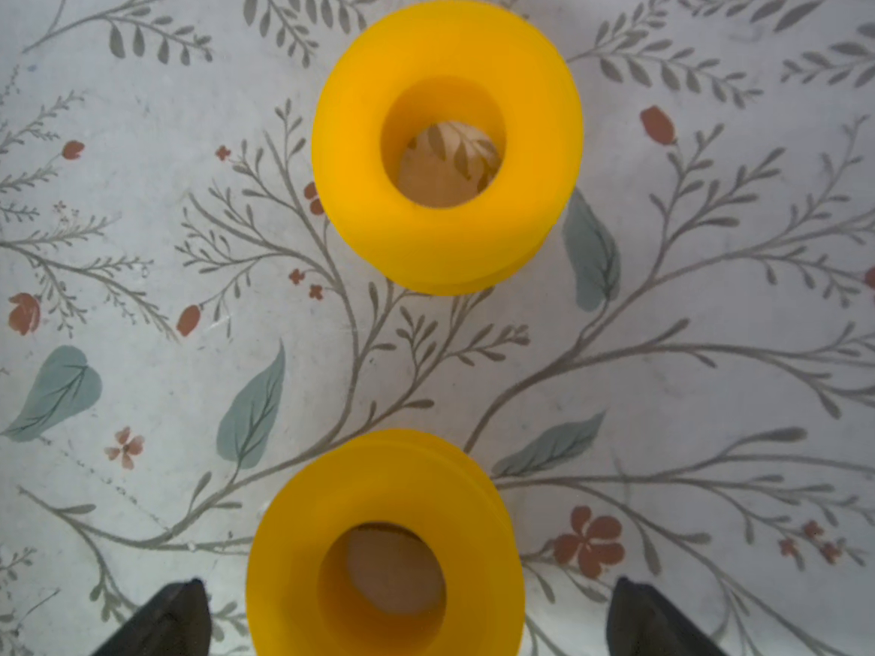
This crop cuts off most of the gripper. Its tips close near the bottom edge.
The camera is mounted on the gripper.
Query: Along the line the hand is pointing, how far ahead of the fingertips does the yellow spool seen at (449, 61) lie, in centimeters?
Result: 5.9 cm
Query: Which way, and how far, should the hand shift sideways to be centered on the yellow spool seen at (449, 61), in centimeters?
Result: right: 0.8 cm
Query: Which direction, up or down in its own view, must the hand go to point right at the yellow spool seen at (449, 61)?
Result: up
